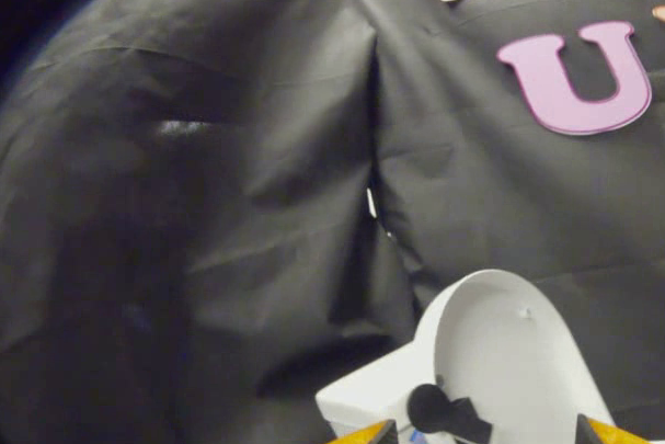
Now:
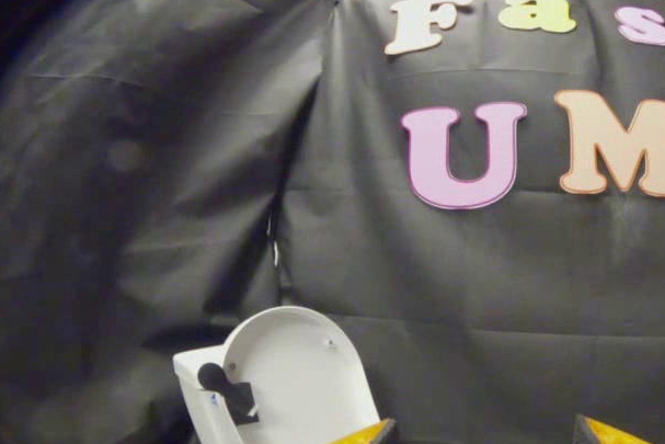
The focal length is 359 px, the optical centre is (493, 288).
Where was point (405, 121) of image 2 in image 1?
[503, 55]
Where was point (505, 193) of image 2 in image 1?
[647, 106]
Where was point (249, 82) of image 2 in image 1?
[292, 53]
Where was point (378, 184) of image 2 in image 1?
[494, 128]
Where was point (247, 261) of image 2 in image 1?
[361, 250]
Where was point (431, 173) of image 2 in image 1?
[556, 101]
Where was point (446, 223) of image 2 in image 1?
[591, 151]
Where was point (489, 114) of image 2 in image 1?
[595, 34]
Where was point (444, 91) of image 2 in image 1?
[533, 22]
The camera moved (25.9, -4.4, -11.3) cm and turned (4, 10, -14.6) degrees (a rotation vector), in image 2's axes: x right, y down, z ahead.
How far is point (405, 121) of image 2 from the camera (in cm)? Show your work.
Same point in image 1: (503, 55)
Lens distortion: too large to triangulate
Depth by eye ≈ 77.2 cm
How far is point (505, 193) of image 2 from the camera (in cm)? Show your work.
Same point in image 1: (647, 106)
Lens distortion: too large to triangulate
Depth by eye ≈ 76.9 cm
